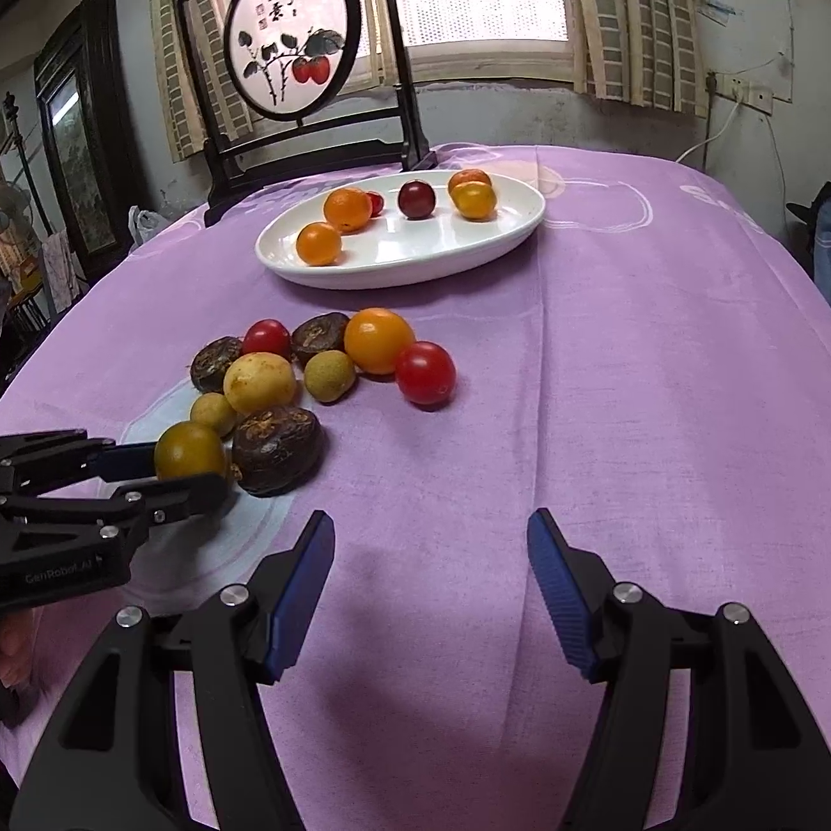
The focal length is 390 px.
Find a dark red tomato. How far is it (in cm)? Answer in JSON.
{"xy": [426, 371], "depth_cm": 18.0}
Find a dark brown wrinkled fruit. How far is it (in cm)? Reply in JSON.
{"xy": [280, 442], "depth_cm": 15.9}
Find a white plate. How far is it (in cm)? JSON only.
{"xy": [401, 238], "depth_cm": 32.1}
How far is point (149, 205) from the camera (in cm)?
119.4
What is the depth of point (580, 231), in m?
0.288
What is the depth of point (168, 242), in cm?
46.0
